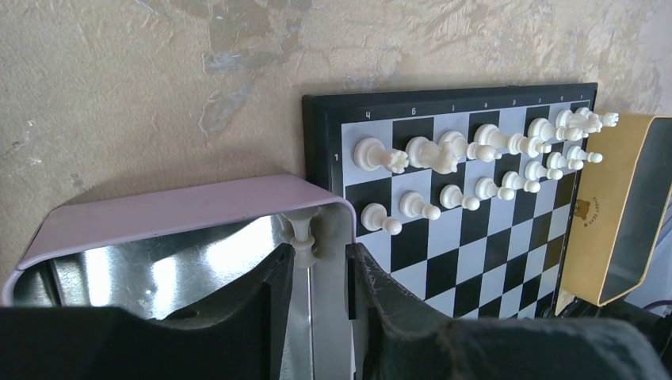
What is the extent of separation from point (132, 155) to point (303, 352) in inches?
5.86

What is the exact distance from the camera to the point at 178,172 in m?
0.152

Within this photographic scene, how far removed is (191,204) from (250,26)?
3.33 inches

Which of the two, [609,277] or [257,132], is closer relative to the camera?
[257,132]

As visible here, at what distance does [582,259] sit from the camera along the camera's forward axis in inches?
13.38

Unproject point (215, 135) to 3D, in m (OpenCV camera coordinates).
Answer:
(-0.058, -0.026, 0.157)

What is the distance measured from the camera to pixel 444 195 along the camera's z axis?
0.219 metres

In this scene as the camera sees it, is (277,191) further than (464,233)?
No

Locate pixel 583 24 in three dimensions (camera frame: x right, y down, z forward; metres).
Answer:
(0.210, -0.145, 0.291)

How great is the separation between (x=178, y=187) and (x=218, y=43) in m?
0.066

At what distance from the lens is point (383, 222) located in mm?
181

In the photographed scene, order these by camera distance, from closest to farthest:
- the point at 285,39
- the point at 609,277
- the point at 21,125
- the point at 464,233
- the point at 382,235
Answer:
the point at 21,125, the point at 285,39, the point at 382,235, the point at 464,233, the point at 609,277

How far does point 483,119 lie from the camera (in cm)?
22.7

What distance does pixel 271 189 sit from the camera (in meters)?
0.148

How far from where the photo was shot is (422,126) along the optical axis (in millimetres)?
199

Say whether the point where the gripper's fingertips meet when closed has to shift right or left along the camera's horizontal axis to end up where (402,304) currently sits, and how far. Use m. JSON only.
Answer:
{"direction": "right", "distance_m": 0.022}

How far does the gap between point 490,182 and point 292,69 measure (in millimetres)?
154

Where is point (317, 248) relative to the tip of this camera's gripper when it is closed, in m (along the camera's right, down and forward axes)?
(-0.005, 0.005, 0.035)

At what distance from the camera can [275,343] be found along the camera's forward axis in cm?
9.9

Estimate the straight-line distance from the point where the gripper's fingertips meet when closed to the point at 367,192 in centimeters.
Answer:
5.4

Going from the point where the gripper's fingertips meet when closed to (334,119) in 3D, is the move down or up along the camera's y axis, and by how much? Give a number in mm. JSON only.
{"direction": "up", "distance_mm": 61}

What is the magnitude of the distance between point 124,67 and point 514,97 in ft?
0.766

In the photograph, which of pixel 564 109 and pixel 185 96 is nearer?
pixel 185 96

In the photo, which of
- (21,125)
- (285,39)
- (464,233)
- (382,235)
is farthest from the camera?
(464,233)

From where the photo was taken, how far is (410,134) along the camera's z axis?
196 mm

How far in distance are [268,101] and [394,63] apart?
0.264ft

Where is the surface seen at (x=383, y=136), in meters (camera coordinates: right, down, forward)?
(0.023, -0.031, 0.186)
